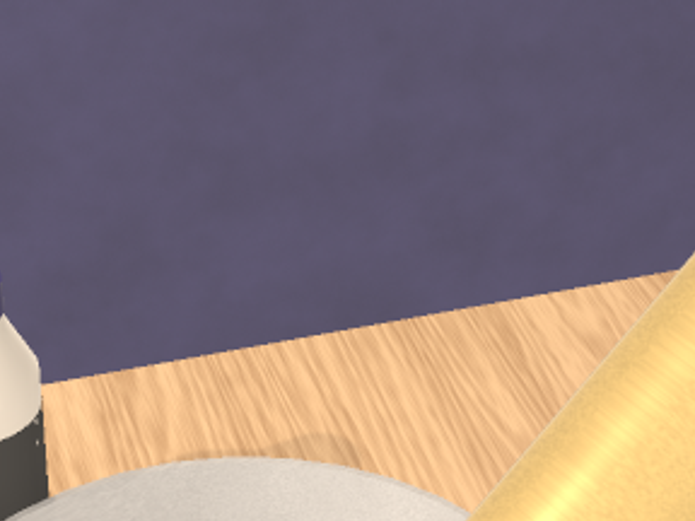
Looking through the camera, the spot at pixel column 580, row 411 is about 54 cm away.
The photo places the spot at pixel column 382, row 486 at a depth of 92 cm.
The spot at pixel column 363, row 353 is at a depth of 106 cm.
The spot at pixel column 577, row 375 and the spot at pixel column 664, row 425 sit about 52 cm from each other.
